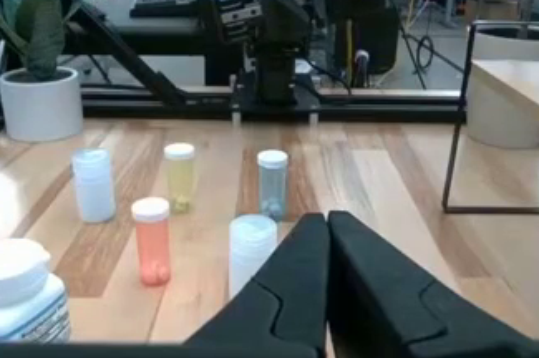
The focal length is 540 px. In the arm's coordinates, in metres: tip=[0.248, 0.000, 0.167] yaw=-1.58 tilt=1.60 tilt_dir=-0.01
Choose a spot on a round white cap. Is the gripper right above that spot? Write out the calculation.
Round white cap: pixel (148, 208)
Going straight down, the gripper lands: below the image
Offset right in the image ≈ -0.098 m
Offset up in the image ≈ 0.244 m
Image right, in the arm's axes = (cos(yaw), sin(yaw)) = (cos(-1.58), sin(-1.58)) = (-0.009, -1.000)
Image up, in the arm's axes = (-sin(yaw), cos(yaw)) = (1.000, -0.009)
Move = offset right × image right + offset up × image up = -0.098 × (-0.009, -1.000) + 0.244 × (1.000, -0.009) = (0.245, 0.096) m
Goal = tip + move = (0.248, 0.000) + (0.245, 0.096) = (0.493, 0.096) m
Length of the move = √(0.245² + 0.096²) = 0.263 m
Lined up (within 0.02 m)? 0.263 ≥ 0.02, so no
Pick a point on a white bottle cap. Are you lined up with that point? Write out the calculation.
White bottle cap: pixel (181, 149)
Going straight down, the gripper lands: below the image
Offset right in the image ≈ -0.093 m
Offset up in the image ≈ 0.362 m
Image right, in the arm's axes = (cos(yaw), sin(yaw)) = (cos(-1.58), sin(-1.58)) = (-0.009, -1.000)
Image up, in the arm's axes = (-sin(yaw), cos(yaw)) = (1.000, -0.009)
Move = offset right × image right + offset up × image up = -0.093 × (-0.009, -1.000) + 0.362 × (1.000, -0.009) = (0.363, 0.090) m
Goal = tip + move = (0.248, 0.000) + (0.363, 0.090) = (0.611, 0.090) m
Length of the move = √(0.363² + 0.090²) = 0.374 m
Lined up (within 0.02 m)? 0.374 ≥ 0.02, so no
